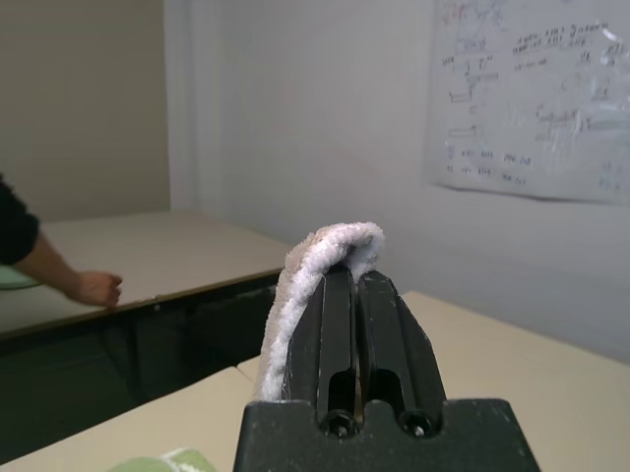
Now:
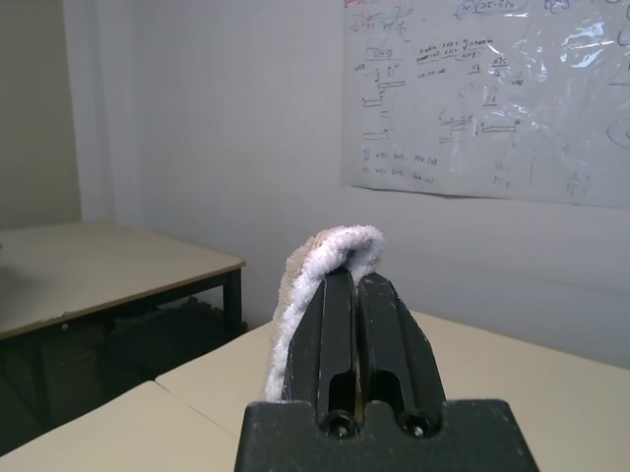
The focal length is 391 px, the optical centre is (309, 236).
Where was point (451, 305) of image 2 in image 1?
[539, 316]
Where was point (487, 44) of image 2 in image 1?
[601, 29]
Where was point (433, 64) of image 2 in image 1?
[533, 54]
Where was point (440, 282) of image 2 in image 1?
[527, 291]
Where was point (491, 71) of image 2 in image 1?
[604, 60]
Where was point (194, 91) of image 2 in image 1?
[277, 88]
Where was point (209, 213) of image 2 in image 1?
[286, 208]
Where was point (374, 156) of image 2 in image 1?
[459, 154]
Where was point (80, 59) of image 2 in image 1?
[174, 60]
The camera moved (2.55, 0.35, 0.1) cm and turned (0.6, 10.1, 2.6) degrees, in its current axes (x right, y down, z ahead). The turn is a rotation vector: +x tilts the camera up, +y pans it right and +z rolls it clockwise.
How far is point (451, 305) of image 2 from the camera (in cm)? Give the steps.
In image 1: (539, 316)
Lens distortion: small
With the camera's turn undone = (539, 316) rotated by (-0.6, -10.1, -2.6) degrees = (458, 305)
Shift in x = 458 − 451 = 7 px, too small to triangulate
Depth ≈ 121.8 cm
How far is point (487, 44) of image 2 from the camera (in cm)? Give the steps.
In image 1: (601, 29)
Lens distortion: small
With the camera's turn undone = (601, 29) rotated by (-0.6, -10.1, -2.6) degrees = (496, 45)
Shift in x = 496 − 487 = 9 px, too small to triangulate
Depth ≈ 101.8 cm
